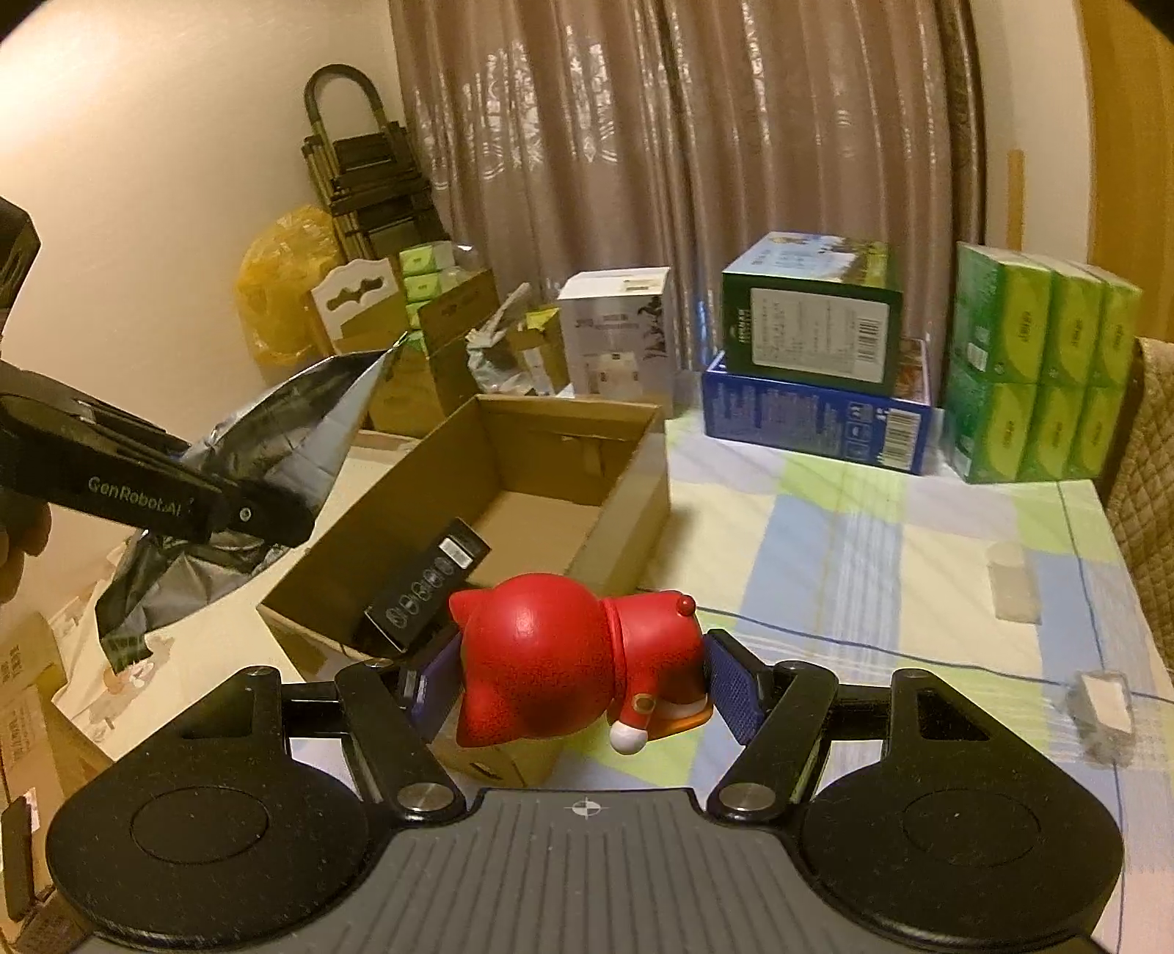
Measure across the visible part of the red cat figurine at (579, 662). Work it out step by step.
Real span ≈ 5.6 cm
Opposite edges: (461, 658), (702, 668)
Span in pixels = √((702 - 461)² + (668 - 658)²) = 241 px
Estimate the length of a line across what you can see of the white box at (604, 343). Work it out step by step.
Real span ≈ 14.0 cm
Opposite edges: (565, 346), (673, 338)
Span in pixels = √((673 - 565)² + (346 - 338)²) = 108 px
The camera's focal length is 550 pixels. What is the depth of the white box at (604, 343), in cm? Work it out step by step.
Depth = focal length × real span / span in pixels = 550 × 14.0 / 108 = 71.3 cm
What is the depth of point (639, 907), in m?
0.041
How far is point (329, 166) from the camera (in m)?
1.444
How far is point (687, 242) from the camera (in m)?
1.481
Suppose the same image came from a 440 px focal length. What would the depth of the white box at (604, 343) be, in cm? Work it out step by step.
Depth = focal length × real span / span in pixels = 440 × 14.0 / 108 = 57.0 cm
